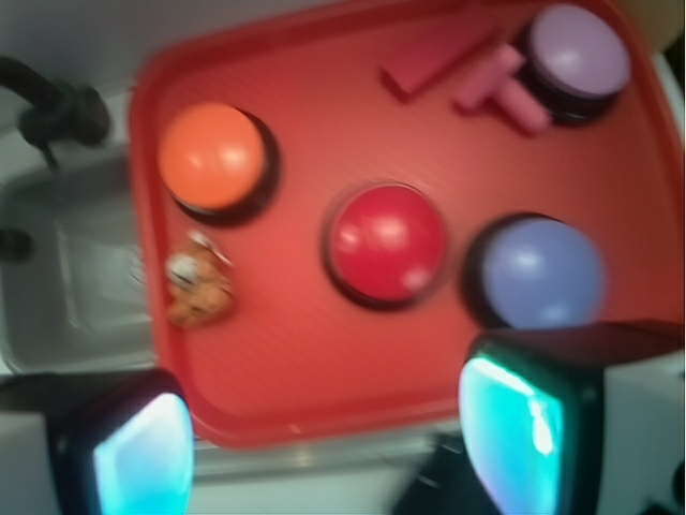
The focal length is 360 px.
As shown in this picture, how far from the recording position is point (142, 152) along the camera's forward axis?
0.262 m

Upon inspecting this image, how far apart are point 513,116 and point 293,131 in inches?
6.28

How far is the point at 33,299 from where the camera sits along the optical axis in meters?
0.281

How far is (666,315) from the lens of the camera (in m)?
0.227

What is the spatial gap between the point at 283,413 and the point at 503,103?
0.268 meters

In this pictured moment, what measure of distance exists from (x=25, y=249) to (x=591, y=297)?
0.426 meters

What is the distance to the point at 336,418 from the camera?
236mm

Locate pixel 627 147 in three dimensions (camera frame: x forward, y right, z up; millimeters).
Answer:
(240, 222, 85)

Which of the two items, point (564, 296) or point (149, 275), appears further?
point (149, 275)

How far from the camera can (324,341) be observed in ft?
0.819

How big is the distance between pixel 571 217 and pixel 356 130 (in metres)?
0.166

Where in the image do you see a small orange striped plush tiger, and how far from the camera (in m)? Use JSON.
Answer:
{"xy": [199, 285], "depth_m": 0.230}

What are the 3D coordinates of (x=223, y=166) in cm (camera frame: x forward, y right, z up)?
(22.9, -6.7, 6.2)

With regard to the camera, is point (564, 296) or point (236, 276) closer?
point (564, 296)

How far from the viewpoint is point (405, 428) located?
0.783ft

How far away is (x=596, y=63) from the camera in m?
0.215

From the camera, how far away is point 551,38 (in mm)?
220

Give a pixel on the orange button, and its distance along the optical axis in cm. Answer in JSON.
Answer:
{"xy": [210, 157], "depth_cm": 23.0}
